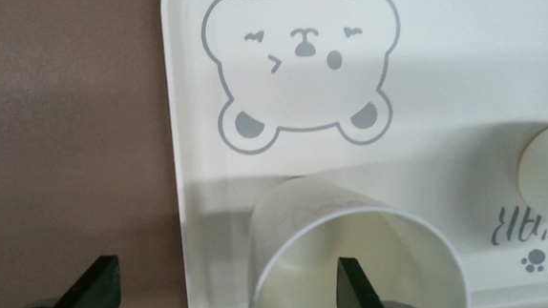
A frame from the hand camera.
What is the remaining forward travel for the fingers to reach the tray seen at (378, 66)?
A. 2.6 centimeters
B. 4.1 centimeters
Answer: B.
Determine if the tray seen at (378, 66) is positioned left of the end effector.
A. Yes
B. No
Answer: B.
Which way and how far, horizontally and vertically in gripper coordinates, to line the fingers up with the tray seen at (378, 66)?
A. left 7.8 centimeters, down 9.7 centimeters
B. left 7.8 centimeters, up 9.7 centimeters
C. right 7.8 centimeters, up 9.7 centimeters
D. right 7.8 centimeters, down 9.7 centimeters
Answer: C.
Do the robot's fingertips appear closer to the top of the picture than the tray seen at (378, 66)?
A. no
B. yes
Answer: A.
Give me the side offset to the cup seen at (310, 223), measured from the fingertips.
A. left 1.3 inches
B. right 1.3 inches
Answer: B.
